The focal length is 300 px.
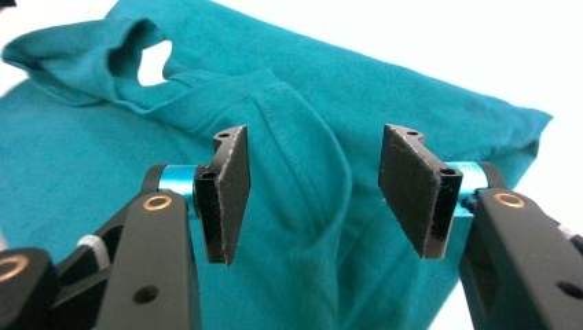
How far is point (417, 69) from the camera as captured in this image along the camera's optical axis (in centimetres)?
18.1

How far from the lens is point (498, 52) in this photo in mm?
174

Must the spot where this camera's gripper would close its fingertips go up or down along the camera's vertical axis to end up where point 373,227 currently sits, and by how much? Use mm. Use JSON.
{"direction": "down", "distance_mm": 21}

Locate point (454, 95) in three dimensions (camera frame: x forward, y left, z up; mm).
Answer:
(160, -88, 37)

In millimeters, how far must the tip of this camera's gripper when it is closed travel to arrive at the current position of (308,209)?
40

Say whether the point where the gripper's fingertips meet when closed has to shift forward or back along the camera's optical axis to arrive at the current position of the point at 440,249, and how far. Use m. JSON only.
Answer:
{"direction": "back", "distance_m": 0.029}

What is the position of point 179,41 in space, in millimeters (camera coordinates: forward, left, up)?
(232, 87, 95)

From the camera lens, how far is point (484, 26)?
18.7 centimetres

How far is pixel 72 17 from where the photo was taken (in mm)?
354

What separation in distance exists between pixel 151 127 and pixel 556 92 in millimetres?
243

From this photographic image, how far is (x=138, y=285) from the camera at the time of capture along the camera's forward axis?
0.052 metres

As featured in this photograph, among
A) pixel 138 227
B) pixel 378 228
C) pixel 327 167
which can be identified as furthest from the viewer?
pixel 327 167

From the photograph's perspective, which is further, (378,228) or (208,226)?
(378,228)

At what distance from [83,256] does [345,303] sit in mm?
98

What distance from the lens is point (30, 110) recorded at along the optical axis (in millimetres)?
244

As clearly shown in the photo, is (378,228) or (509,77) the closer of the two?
(378,228)

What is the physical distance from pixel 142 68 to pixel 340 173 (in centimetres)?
18.4

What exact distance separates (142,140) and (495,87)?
8.75 inches

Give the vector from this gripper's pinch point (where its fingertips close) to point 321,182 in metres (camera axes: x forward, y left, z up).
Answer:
(0.041, -0.006, -0.002)

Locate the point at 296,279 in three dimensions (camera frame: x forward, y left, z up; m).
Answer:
(0.126, -0.002, -0.049)

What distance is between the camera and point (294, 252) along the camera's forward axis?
139 mm

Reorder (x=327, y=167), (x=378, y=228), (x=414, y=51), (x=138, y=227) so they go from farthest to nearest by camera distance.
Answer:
(x=414, y=51), (x=327, y=167), (x=378, y=228), (x=138, y=227)

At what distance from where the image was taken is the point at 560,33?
171mm

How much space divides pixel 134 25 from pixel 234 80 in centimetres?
10.6

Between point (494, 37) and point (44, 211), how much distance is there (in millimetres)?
304

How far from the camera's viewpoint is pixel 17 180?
210 millimetres

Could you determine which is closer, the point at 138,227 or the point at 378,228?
the point at 138,227
